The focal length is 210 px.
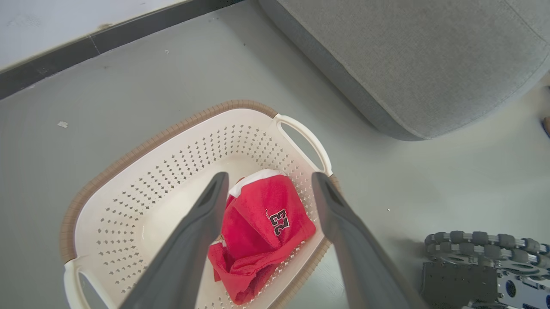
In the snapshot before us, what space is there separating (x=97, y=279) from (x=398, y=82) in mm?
511

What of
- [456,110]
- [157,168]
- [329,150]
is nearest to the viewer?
[157,168]

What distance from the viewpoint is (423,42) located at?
317 millimetres

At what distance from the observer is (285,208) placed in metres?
0.322

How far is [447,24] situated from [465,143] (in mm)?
556

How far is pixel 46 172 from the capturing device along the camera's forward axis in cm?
34.0

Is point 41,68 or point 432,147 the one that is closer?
point 41,68

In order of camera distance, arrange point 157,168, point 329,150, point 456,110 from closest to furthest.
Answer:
point 157,168, point 456,110, point 329,150

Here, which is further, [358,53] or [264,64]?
[264,64]

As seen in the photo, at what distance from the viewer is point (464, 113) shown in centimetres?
34.3

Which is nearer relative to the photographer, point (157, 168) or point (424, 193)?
point (157, 168)

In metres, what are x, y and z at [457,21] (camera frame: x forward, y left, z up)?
(0.279, -0.253, 0.176)

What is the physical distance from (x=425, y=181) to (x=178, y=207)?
59.7 centimetres

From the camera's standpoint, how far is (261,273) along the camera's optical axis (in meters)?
0.279

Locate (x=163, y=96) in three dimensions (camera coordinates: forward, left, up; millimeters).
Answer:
(444, 232, 109)

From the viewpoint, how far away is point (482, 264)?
35.3 cm

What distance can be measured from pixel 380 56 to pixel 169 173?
40.7 centimetres

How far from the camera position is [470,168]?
635mm

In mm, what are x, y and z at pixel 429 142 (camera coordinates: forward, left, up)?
(614, -458, 18)

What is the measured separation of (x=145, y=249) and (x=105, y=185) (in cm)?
15.6

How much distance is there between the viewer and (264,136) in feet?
1.127

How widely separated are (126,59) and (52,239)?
0.366m

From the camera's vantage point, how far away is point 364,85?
43.9 cm
